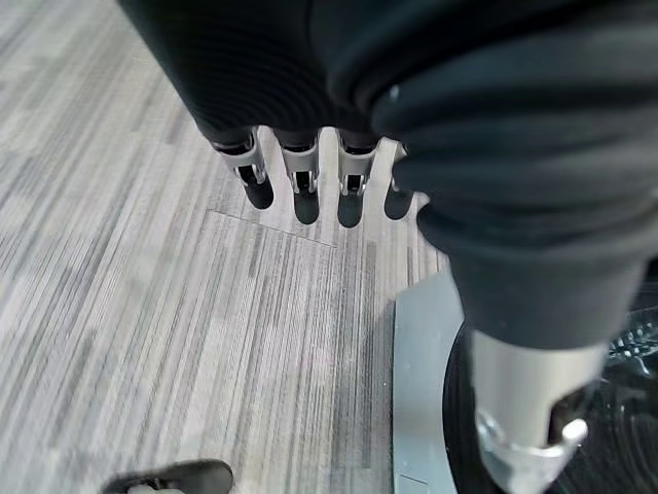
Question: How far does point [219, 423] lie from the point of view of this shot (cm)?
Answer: It's 52.7cm away.

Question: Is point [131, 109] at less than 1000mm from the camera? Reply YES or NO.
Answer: YES

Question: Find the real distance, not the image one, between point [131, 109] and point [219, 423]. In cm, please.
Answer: ~62.2cm

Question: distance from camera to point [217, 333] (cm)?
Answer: It's roughly 56.7cm from the lens.

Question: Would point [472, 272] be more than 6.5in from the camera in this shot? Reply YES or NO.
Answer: NO

